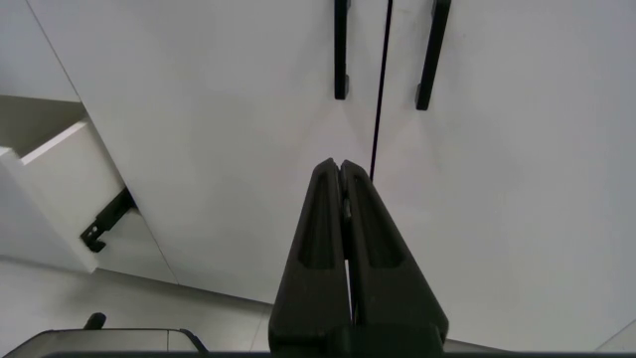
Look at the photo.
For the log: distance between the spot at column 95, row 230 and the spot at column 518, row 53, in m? 0.602m.
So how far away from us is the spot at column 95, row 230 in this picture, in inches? 20.0in.
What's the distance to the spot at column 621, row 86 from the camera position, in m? 0.285m.
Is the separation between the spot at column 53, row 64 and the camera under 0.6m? Yes.
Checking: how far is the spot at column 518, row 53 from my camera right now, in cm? 28.6cm.
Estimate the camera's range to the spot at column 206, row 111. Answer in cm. 40.5cm.
